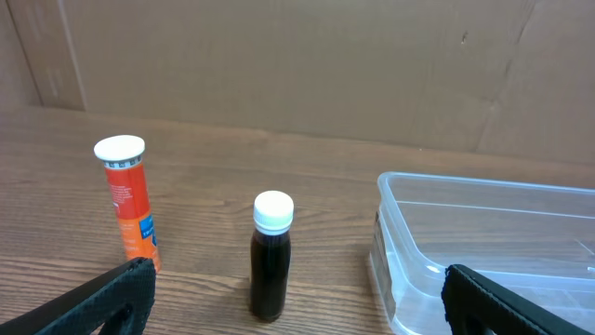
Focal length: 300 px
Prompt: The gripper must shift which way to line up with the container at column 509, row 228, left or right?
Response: right

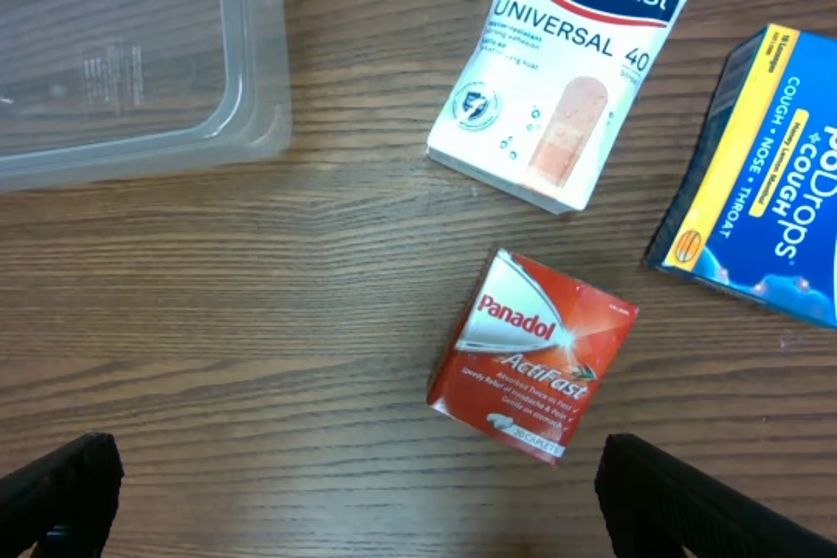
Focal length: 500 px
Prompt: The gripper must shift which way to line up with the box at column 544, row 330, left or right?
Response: right

